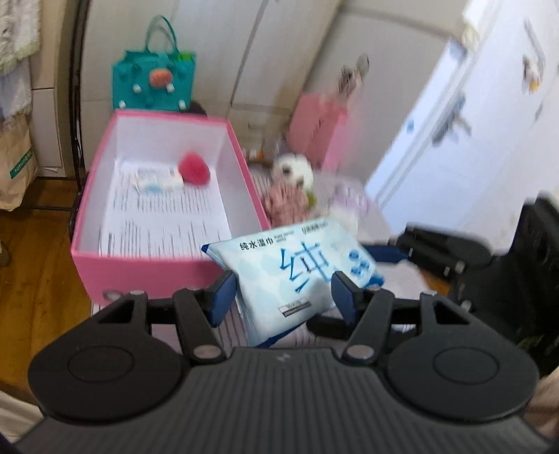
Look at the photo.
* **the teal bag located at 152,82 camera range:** 28 in.
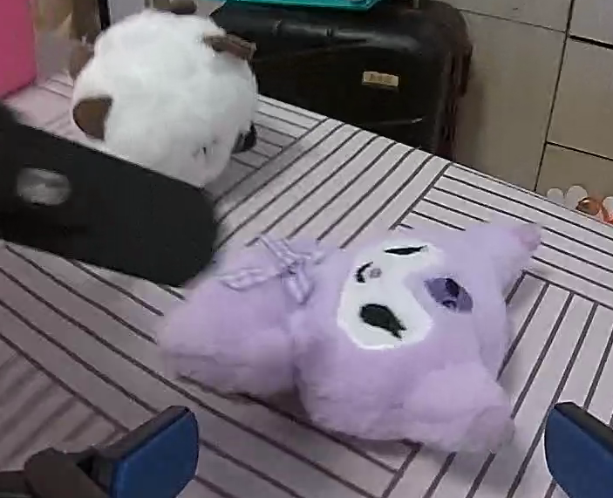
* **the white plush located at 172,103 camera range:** 9 in.
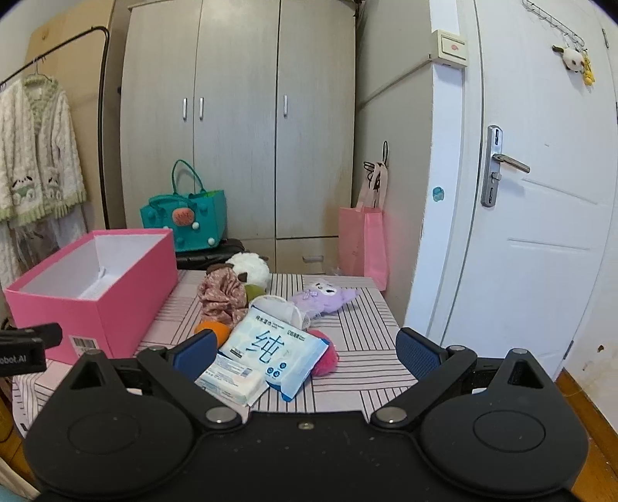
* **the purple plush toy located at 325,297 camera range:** 18 in.
